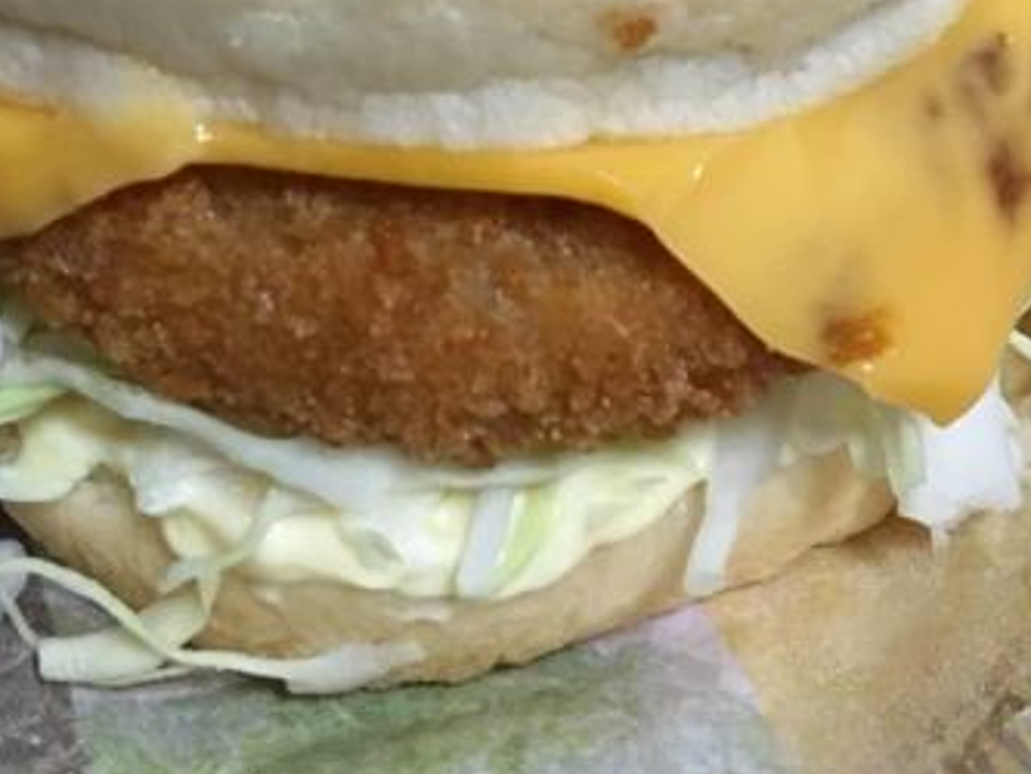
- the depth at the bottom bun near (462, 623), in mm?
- That's 245 mm.
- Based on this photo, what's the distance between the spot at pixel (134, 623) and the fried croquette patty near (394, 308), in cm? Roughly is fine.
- About 4 cm apart.
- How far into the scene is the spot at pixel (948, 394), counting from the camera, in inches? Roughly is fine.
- 9 in from the camera.
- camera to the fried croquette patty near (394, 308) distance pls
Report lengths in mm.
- The camera is 228 mm from the fried croquette patty near (394, 308).
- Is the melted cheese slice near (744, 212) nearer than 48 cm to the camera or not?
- yes
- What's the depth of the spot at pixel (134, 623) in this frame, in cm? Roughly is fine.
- Somewhere near 25 cm.
